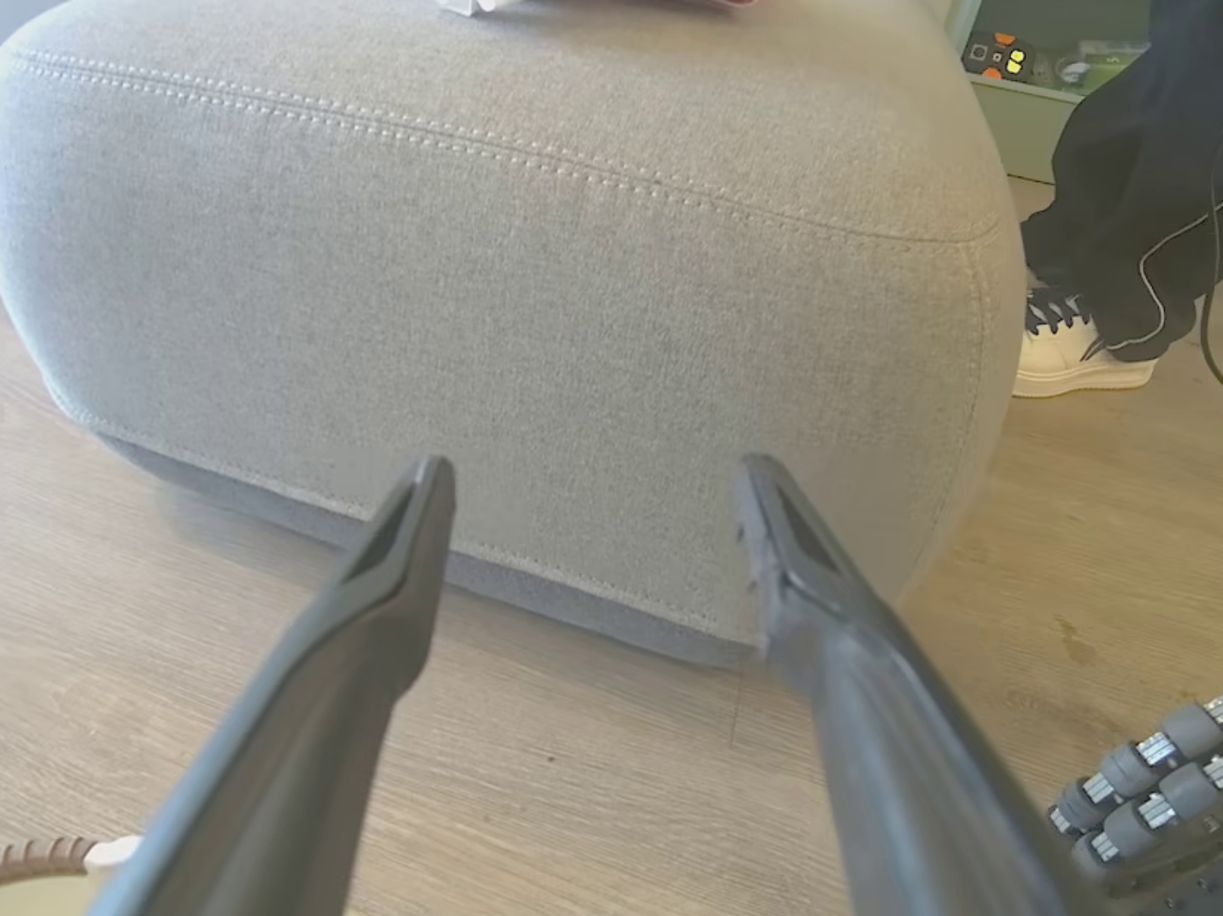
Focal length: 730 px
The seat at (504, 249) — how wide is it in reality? 12.6 inches.
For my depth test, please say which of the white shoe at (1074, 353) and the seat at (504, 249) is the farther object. The white shoe.
